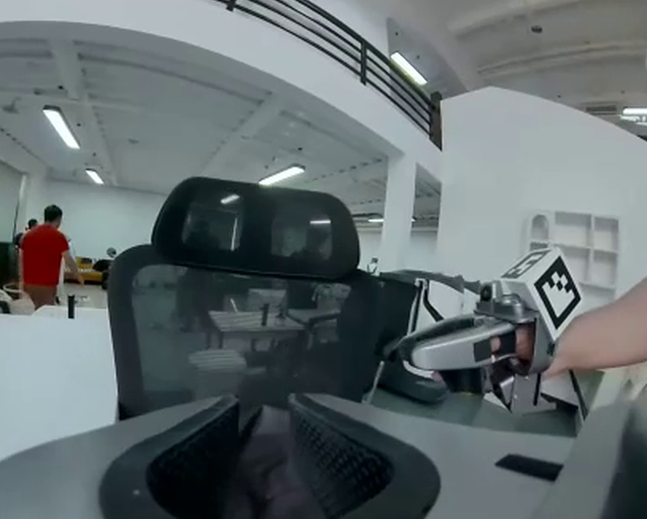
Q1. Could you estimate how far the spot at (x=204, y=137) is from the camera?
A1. The depth of the spot at (x=204, y=137) is 290.3 centimeters.

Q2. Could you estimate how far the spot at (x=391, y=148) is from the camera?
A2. The depth of the spot at (x=391, y=148) is 257.4 centimeters.

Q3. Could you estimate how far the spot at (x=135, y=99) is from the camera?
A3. The depth of the spot at (x=135, y=99) is 183.8 centimeters.

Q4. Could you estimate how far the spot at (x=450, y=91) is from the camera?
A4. The depth of the spot at (x=450, y=91) is 444.8 centimeters.

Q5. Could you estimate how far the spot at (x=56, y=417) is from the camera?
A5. The depth of the spot at (x=56, y=417) is 16.2 centimeters.

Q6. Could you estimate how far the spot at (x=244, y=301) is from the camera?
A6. The depth of the spot at (x=244, y=301) is 41.7 centimeters.

